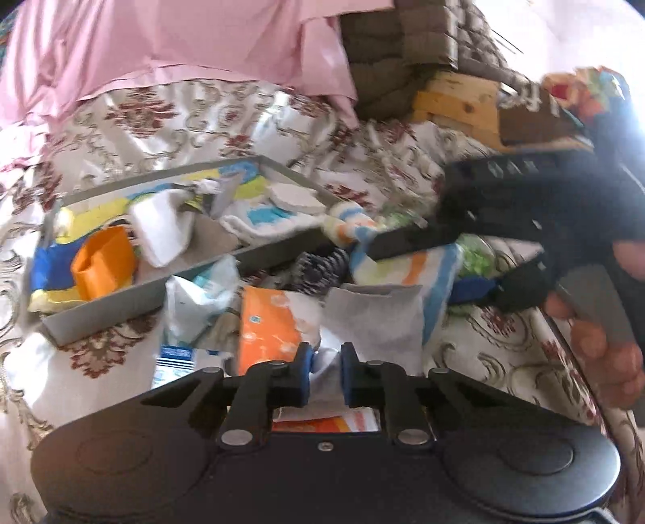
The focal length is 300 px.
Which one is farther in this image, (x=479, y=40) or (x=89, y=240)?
(x=479, y=40)

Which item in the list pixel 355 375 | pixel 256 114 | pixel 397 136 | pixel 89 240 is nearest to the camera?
pixel 355 375

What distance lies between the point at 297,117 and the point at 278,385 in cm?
60.3

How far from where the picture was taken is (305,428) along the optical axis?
0.457 feet

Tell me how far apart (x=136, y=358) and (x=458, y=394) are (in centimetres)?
22.8

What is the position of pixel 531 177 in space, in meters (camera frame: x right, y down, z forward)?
(0.084, -0.042, 0.098)

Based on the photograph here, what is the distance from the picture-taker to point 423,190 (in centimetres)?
47.7

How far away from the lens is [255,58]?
750 mm

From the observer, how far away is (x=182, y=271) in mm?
230

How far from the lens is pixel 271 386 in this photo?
0.293 feet

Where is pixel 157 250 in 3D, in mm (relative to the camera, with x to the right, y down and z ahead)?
(-152, -26, 242)

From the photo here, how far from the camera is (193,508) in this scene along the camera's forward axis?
0.121 feet

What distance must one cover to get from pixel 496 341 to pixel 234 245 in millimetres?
267

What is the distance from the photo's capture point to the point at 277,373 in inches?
3.85

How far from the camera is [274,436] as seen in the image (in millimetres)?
61

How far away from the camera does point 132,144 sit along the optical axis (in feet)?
1.33

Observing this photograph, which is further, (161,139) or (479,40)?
(479,40)

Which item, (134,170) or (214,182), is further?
(134,170)

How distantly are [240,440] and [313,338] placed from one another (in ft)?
0.47

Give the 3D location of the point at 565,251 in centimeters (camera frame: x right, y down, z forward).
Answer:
(11.7, -1.4, 11.3)

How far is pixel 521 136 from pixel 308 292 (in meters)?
0.55

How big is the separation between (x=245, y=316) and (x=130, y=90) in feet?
2.10

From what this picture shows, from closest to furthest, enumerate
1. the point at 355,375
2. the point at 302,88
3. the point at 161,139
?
the point at 355,375 < the point at 161,139 < the point at 302,88
